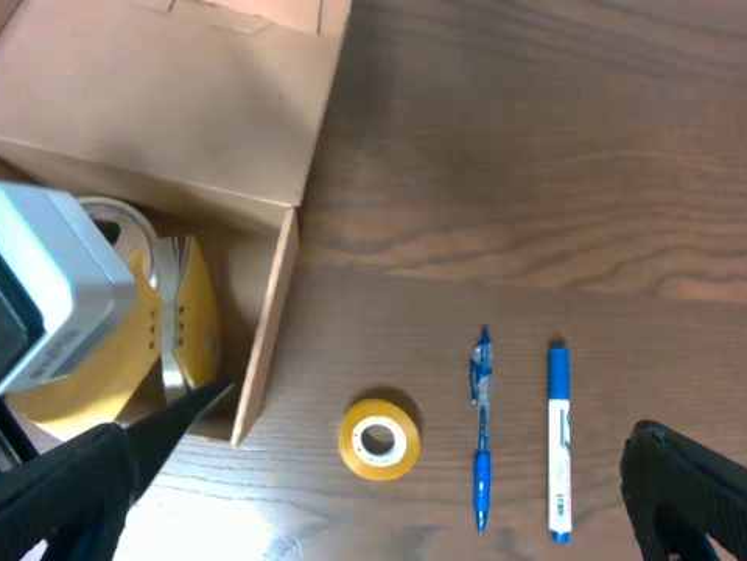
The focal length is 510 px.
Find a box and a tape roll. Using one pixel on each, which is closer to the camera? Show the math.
Box: at (145, 106), depth: about 29.0 cm
Tape roll: at (383, 466), depth: about 35.0 cm
Depths: 29.0 < 35.0
Answer: box
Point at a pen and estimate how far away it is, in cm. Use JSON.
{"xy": [480, 368], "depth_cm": 37.7}
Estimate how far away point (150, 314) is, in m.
0.255
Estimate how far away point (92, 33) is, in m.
0.300
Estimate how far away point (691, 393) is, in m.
0.401
